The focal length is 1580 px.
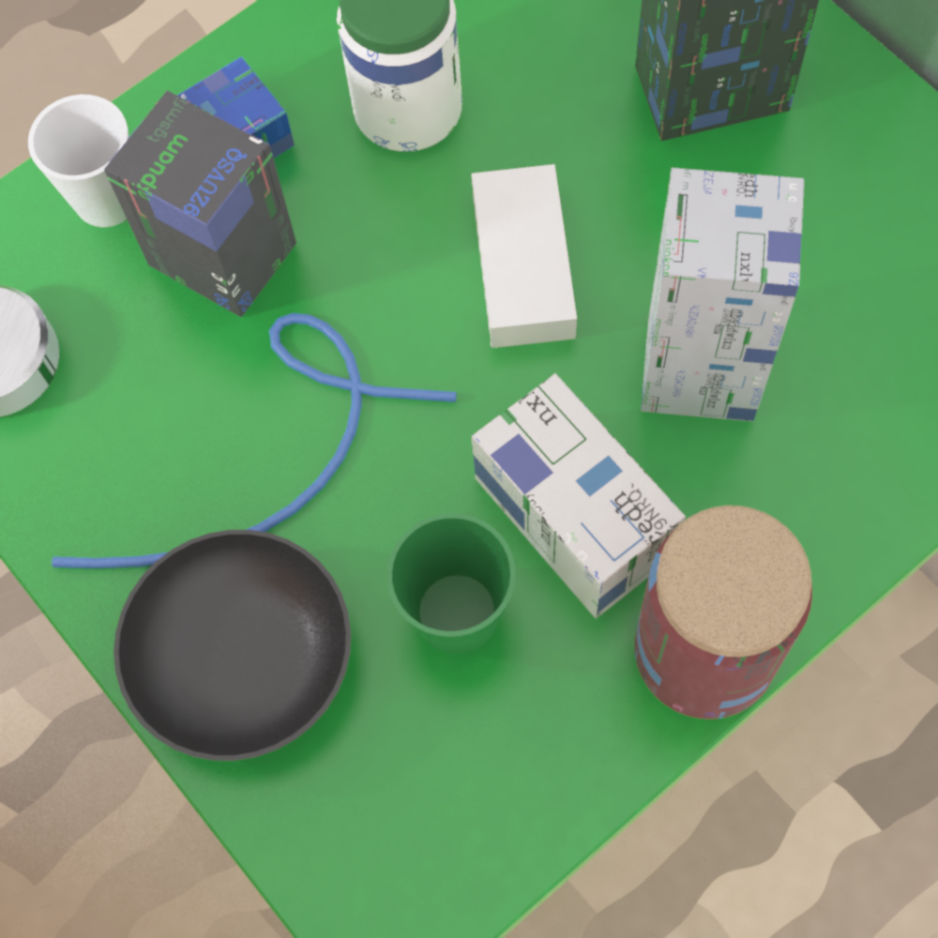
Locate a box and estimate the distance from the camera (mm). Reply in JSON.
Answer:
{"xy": [721, 292], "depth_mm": 868}

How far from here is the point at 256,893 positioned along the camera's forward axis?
158.4cm

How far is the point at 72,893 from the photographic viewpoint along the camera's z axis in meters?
1.591

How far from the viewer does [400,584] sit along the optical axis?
0.932 m

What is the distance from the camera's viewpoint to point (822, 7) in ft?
3.744

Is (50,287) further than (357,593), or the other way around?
(50,287)

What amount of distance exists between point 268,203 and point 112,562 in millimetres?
250

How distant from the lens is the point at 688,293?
873 mm

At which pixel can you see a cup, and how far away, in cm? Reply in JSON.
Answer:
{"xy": [81, 150], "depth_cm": 108.4}

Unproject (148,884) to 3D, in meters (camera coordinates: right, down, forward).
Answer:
(-0.323, 0.418, 1.592)

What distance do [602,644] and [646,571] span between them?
53 mm

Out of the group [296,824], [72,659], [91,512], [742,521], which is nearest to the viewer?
[742,521]

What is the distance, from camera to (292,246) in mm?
1081

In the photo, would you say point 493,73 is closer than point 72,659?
Yes

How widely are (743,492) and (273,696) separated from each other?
322mm

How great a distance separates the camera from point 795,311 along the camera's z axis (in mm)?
1053

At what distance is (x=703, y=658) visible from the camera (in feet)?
2.734

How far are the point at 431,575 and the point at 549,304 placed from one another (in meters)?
0.195

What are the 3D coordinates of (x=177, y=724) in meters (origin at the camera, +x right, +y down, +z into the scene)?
(-0.175, 0.154, 0.951)
